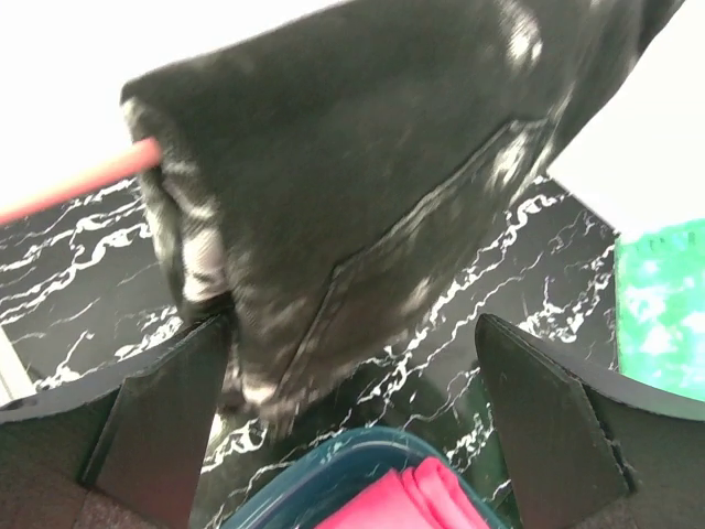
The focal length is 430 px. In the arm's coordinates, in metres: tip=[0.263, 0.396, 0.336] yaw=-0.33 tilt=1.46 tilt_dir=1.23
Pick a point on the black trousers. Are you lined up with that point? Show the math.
Black trousers: at (364, 187)
Going straight down, the gripper lands at: (317, 454)
Offset right in the picture ≈ -0.002 m
Offset up in the picture ≈ 0.016 m
Picture right, in the arm's axes = (cos(yaw), sin(yaw)) = (cos(-0.33), sin(-0.33)) = (0.946, -0.324)
Picture up, in the arm's axes = (-sin(yaw), cos(yaw)) = (0.324, 0.946)
Move = offset right * picture right + offset up * picture up = -0.002 * (0.946, -0.324) + 0.016 * (0.324, 0.946) = (0.003, 0.016) m
Target = tip + move = (0.263, 0.396) + (0.003, 0.016) = (0.266, 0.412) m
Length of the move = sqrt(0.003^2 + 0.016^2) = 0.016 m
Lined up (within 0.02 m)? 0.016 < 0.02, so yes
